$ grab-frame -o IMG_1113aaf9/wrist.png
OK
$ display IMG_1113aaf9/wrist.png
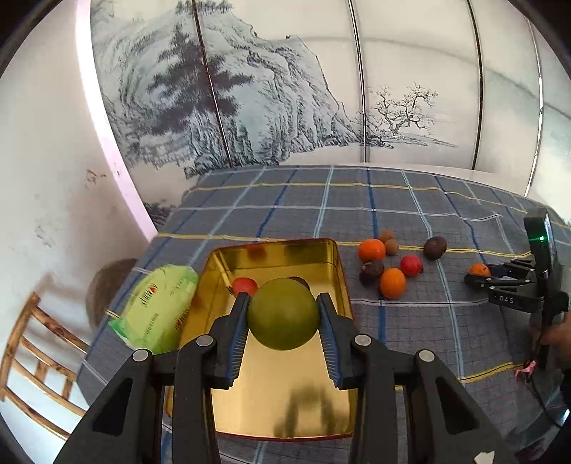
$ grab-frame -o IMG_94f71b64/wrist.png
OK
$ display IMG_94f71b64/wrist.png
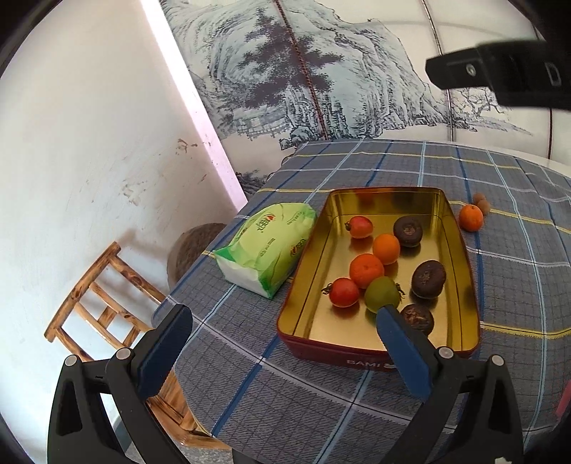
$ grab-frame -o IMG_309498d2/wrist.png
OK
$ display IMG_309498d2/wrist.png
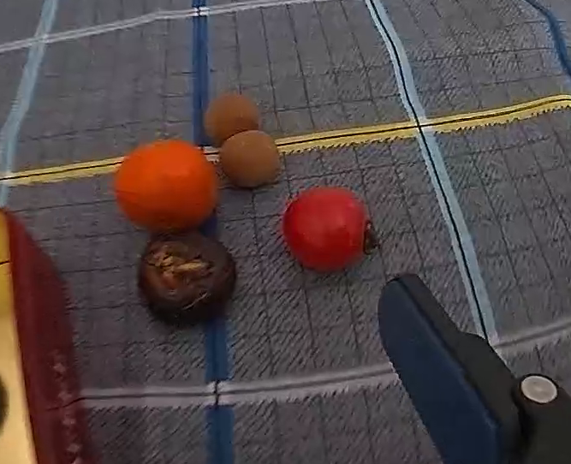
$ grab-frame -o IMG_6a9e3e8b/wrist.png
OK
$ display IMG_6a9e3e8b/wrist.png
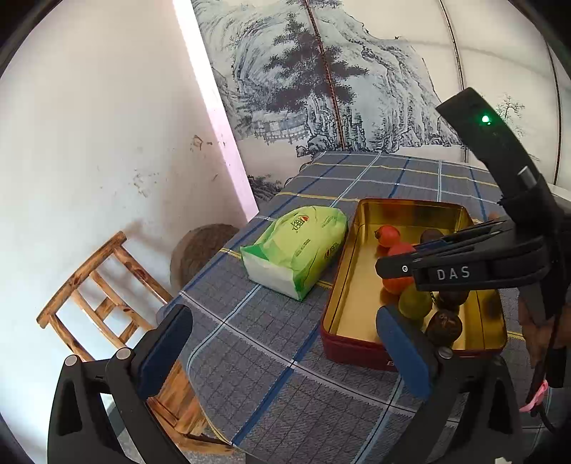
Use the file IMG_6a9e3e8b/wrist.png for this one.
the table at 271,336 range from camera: 22.7 centimeters.
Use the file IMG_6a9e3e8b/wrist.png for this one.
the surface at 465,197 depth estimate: 34.3 centimeters.
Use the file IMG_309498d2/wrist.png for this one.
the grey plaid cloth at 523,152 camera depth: 23.5 centimeters.
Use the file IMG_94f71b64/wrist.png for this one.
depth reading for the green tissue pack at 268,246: 26.1 centimeters.
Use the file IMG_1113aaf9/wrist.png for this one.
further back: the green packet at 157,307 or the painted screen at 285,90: The painted screen.
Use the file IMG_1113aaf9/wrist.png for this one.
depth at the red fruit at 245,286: 27.4 centimeters.
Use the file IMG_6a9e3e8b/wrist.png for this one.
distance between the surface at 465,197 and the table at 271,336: 46.1 centimeters.
